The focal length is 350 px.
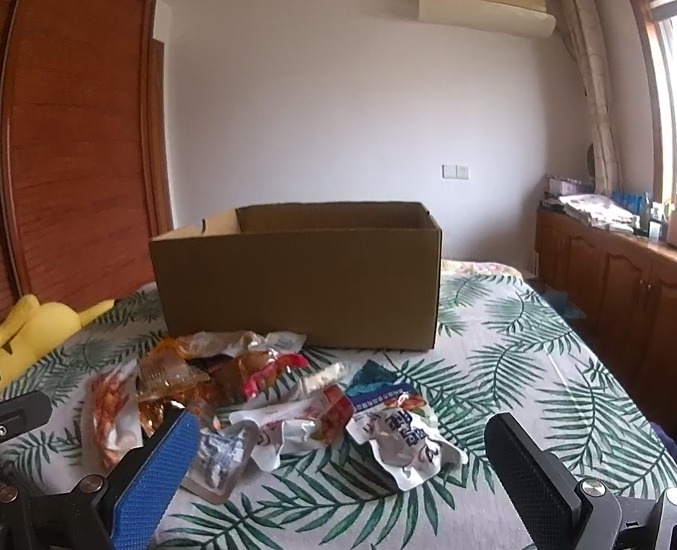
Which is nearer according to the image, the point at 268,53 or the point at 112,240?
the point at 112,240

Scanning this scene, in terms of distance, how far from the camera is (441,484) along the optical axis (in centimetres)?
17.8

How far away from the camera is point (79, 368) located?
12.18 inches

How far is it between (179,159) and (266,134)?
67.1 centimetres

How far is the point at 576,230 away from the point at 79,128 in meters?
2.255

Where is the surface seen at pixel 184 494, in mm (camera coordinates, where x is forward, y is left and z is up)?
(170, 99, -136)

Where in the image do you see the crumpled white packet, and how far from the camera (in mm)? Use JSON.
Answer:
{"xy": [407, 438], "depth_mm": 196}

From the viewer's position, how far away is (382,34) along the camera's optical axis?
5.935 ft

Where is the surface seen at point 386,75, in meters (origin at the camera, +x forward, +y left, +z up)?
(1.899, -0.292, 1.263)

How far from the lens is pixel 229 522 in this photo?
0.153 metres

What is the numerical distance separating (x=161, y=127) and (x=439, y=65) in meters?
1.884

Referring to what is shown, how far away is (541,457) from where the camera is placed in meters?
0.069

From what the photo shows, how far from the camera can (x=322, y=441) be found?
0.208m

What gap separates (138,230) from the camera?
1191mm

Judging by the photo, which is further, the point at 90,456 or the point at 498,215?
the point at 498,215

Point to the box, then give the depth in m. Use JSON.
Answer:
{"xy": [295, 277], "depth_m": 0.323}

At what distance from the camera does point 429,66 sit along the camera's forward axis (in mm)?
1845

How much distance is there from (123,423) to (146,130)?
135.2 cm

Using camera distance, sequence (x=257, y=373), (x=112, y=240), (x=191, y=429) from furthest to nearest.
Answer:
1. (x=112, y=240)
2. (x=257, y=373)
3. (x=191, y=429)
